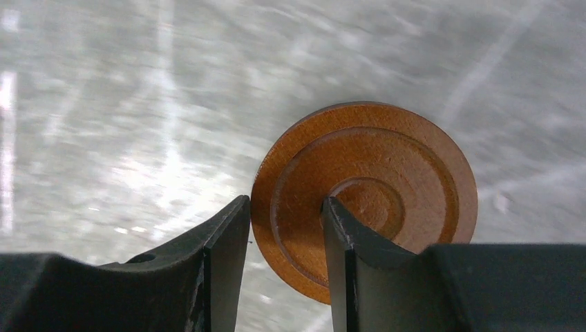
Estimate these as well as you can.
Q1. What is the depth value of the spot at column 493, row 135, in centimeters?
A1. 14.1

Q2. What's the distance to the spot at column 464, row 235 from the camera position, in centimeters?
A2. 14.7

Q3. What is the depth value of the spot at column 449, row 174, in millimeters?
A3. 138

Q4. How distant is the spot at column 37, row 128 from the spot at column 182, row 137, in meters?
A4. 0.080

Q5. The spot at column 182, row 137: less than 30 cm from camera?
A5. Yes.

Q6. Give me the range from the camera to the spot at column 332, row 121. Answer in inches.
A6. 5.4

